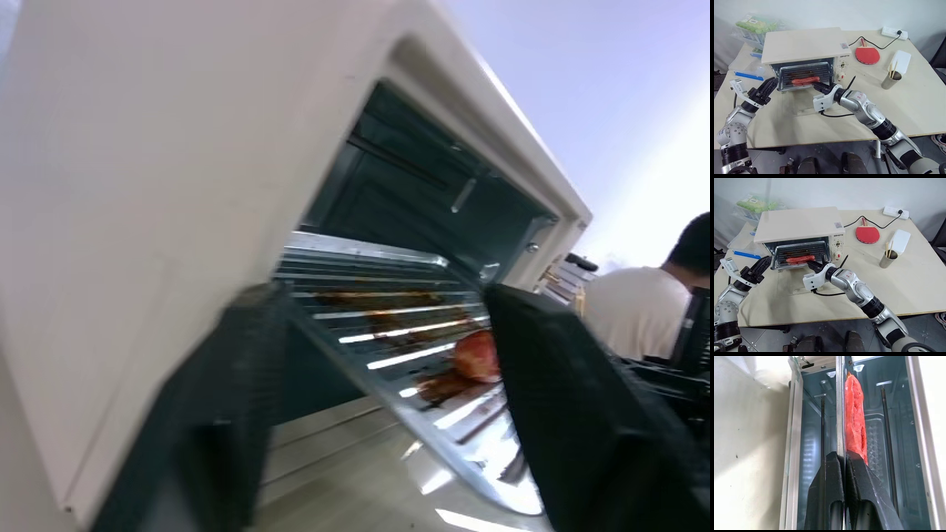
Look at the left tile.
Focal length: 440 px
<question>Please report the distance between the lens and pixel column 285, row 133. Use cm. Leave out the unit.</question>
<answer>10.2</answer>
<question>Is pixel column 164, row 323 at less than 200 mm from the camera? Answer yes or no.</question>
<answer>yes</answer>
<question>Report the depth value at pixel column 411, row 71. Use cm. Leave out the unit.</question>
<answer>12.4</answer>
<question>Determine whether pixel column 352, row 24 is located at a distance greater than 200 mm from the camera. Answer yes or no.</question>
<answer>no</answer>
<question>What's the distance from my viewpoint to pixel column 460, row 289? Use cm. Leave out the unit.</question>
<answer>38.4</answer>
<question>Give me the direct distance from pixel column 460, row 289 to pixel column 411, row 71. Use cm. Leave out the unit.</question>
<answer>28.1</answer>
